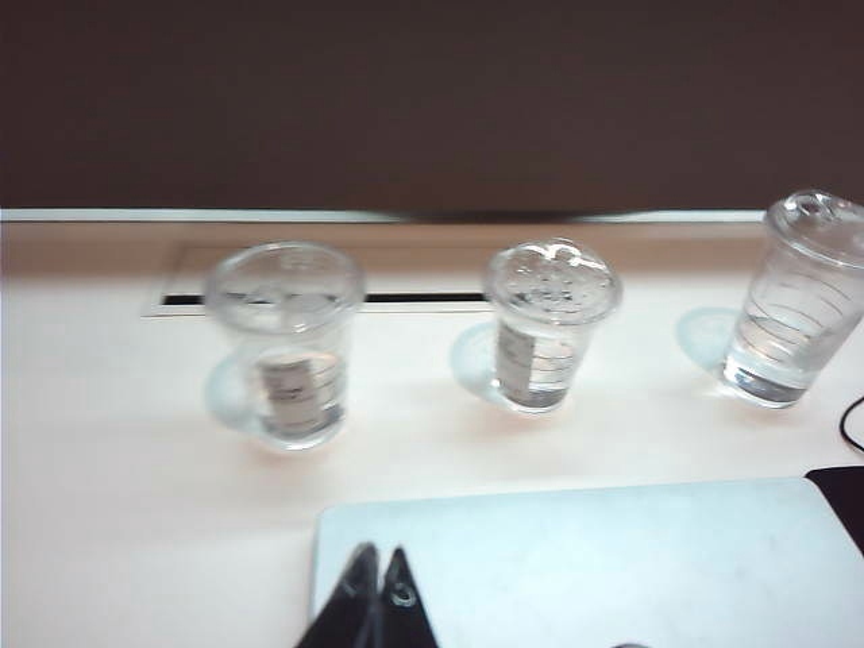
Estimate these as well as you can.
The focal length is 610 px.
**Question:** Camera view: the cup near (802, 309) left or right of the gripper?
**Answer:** right

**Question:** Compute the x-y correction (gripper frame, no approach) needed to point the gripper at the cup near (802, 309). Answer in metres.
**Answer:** right: 0.254, down: 0.117

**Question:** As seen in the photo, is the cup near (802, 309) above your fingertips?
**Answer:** yes

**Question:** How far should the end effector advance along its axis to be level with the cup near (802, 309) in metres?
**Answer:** 0.315

